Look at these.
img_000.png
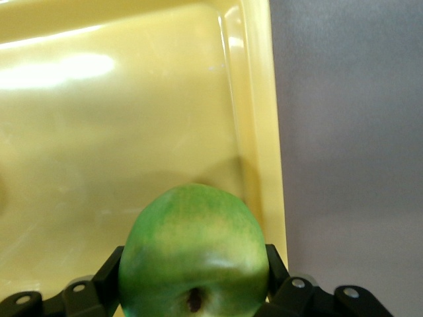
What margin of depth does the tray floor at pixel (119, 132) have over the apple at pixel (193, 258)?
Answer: 7.4 centimeters
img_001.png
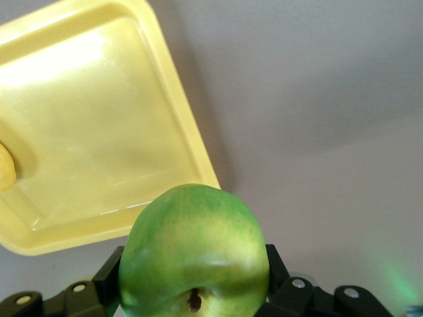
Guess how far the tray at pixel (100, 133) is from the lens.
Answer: 30.1 centimeters
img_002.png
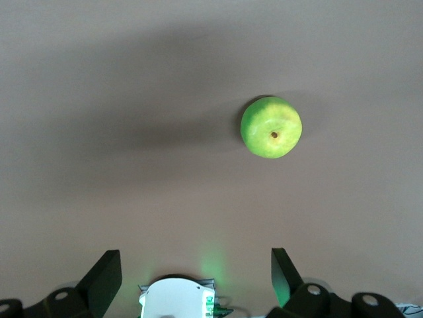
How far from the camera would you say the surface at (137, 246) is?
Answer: 53.8 centimeters
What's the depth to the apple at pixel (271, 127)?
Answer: 32.1 centimeters
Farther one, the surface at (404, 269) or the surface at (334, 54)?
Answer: the surface at (404, 269)
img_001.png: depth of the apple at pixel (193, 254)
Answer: 10.7 centimeters
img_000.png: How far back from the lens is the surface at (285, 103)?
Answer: 17.0 centimeters
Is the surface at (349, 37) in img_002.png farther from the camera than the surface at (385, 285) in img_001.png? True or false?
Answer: false
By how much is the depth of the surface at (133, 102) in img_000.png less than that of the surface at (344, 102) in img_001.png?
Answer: 10.7 centimeters
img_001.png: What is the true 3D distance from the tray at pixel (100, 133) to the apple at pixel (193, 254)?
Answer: 24.2 centimeters
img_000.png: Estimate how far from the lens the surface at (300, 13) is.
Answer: 15.1 centimeters
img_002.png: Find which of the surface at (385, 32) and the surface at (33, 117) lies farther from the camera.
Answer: the surface at (33, 117)
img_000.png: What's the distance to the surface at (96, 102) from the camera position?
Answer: 17.3 centimeters
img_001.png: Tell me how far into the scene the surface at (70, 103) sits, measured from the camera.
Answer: 28.4 centimeters
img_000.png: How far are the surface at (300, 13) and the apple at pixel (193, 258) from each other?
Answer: 14.8 centimeters
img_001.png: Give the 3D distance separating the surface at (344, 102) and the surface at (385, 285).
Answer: 35.8 centimeters
